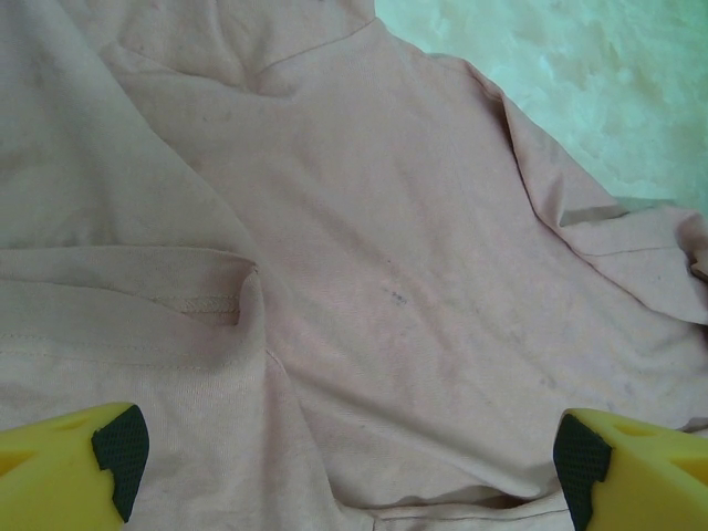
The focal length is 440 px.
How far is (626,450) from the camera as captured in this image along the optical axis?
0.236ft

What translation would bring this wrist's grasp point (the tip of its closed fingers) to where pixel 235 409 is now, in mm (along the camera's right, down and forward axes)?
(-47, 23, 84)

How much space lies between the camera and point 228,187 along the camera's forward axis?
19.3cm

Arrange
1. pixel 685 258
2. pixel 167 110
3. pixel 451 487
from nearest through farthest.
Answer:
pixel 167 110 → pixel 451 487 → pixel 685 258

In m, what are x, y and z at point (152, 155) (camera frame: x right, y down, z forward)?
(-0.082, -0.048, 0.183)

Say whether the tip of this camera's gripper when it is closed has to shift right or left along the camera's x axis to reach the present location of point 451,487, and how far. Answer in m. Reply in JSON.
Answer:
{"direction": "right", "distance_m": 0.050}

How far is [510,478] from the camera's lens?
0.221 m

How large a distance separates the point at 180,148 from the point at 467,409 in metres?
0.184

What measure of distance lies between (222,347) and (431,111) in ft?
0.553

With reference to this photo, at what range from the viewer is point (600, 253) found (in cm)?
27.4

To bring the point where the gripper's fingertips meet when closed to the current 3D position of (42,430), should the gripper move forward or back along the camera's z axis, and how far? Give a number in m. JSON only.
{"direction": "back", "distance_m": 0.017}

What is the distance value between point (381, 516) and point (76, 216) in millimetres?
179

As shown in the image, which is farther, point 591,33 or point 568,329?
point 591,33

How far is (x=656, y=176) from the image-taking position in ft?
1.022

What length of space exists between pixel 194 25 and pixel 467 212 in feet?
0.540

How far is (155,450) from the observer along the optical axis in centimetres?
16.5

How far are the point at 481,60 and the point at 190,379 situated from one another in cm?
24.4

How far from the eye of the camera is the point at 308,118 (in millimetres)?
213

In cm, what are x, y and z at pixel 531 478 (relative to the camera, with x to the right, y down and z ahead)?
(9.7, 11.0, 22.7)

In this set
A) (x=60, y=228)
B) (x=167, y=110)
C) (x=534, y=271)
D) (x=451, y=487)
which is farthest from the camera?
(x=534, y=271)

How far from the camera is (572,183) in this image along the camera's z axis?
0.906ft

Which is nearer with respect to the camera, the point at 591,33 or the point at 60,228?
the point at 60,228

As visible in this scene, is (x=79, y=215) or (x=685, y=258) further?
(x=685, y=258)

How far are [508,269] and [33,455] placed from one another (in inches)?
8.93

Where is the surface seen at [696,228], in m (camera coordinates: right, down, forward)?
(0.257, -0.030, 0.316)

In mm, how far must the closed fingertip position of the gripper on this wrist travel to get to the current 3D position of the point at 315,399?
102

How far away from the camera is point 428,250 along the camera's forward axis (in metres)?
0.226
